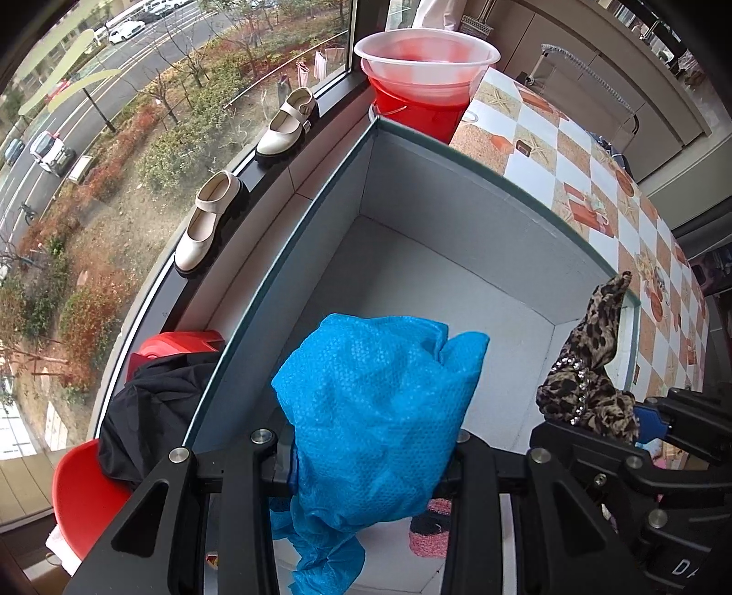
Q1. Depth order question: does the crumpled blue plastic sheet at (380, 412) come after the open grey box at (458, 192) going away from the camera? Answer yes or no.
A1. No.

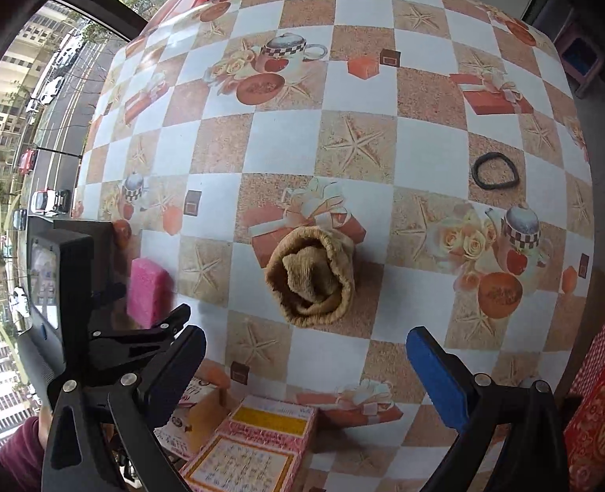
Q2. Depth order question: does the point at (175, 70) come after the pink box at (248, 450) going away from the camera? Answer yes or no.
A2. Yes.

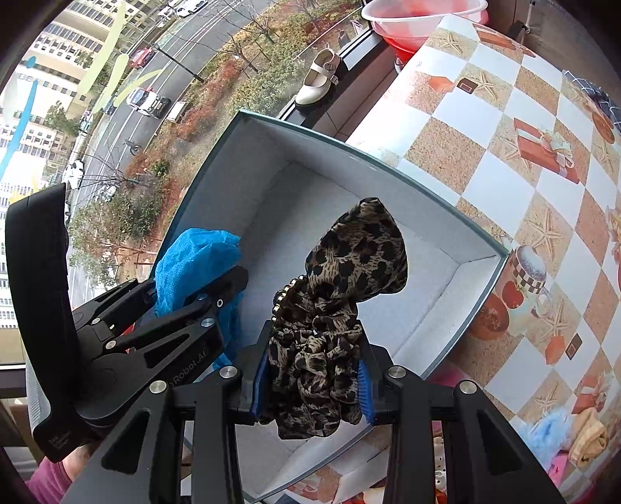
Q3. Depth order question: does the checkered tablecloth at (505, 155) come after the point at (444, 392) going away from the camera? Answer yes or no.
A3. Yes.

